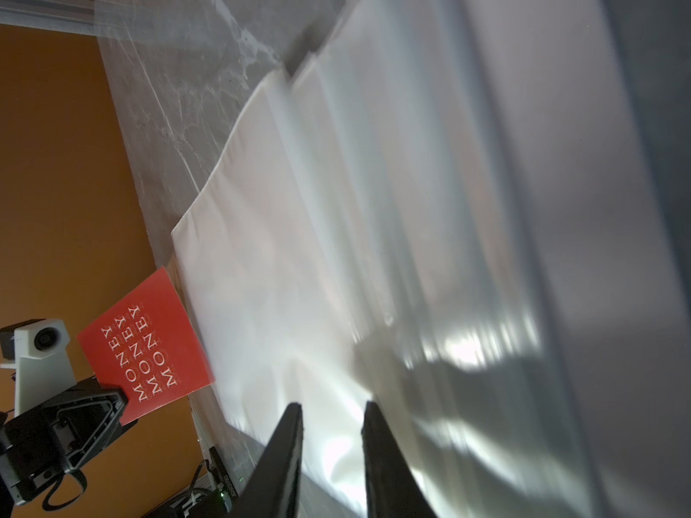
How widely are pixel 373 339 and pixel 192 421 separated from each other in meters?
0.85

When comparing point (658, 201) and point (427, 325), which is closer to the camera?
point (658, 201)

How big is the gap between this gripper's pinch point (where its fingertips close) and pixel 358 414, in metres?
0.02

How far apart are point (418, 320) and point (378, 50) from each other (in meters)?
0.07

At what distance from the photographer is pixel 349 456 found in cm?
12.2

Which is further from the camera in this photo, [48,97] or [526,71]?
[48,97]

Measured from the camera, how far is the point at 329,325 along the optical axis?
10.6cm

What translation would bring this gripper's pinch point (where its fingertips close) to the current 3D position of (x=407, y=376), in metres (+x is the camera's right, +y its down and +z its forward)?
(0.023, -0.015, -0.006)

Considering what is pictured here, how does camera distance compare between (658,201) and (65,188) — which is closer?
(658,201)

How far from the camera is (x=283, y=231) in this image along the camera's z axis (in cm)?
10.6

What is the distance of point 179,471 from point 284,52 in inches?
37.77

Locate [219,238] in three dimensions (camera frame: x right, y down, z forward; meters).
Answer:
(-0.066, -0.010, 0.148)

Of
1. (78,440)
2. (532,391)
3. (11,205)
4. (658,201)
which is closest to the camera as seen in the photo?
(658,201)

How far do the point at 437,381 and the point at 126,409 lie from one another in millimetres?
312

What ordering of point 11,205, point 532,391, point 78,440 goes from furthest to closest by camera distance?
point 11,205 → point 78,440 → point 532,391

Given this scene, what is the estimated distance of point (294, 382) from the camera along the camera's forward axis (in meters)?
0.13

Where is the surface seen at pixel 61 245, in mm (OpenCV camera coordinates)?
(-524, -22, 508)

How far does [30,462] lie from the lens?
0.25 meters

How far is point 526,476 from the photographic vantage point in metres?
0.07

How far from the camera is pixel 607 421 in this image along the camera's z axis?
2.36 inches

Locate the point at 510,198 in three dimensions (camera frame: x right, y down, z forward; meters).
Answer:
(0.034, -0.012, 0.062)

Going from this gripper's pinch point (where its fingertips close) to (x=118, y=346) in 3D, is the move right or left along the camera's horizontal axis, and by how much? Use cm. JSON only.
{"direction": "left", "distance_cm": 20.3}

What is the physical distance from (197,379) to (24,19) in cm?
63.6

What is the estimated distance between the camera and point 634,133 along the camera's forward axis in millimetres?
47

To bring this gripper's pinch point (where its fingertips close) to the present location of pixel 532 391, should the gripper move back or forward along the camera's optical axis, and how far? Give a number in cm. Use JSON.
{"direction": "back", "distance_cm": 2.7}

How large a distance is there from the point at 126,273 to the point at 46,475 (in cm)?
39.9

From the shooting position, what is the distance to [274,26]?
0.10 metres
